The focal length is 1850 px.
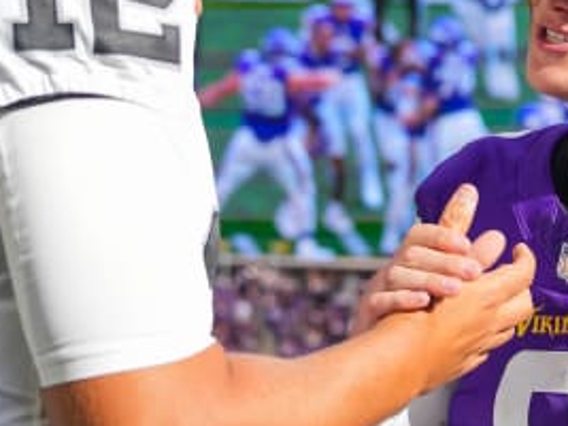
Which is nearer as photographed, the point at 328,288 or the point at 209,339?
the point at 209,339

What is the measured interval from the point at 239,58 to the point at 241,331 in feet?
17.5

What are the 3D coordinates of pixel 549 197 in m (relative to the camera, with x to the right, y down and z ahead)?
(0.39, -0.02, 2.70)

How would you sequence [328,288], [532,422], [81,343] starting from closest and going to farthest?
[81,343] → [532,422] → [328,288]

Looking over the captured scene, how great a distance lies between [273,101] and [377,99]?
1.83m

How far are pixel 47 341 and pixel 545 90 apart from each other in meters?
1.10

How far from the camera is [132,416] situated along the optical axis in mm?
1739

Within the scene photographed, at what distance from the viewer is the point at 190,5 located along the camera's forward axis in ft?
6.31

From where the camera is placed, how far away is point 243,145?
1218 inches

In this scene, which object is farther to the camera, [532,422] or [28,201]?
[532,422]

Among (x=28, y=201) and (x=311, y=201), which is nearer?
(x=28, y=201)

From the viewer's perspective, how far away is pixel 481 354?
207 cm

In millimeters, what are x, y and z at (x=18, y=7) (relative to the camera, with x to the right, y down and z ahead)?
(-260, -201, 1816)

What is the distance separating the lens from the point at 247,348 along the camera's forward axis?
27.1 meters

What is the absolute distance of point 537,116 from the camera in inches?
1233

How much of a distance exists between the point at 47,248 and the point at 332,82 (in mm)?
29859

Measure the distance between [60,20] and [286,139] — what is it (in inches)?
1157

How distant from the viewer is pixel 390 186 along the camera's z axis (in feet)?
103

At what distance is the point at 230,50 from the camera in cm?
3133

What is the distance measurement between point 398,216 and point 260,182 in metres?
2.40

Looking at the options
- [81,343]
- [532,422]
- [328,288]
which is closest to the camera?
[81,343]

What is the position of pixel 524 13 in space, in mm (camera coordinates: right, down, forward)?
(4261, -3528, 32482)

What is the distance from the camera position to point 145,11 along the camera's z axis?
1.84m
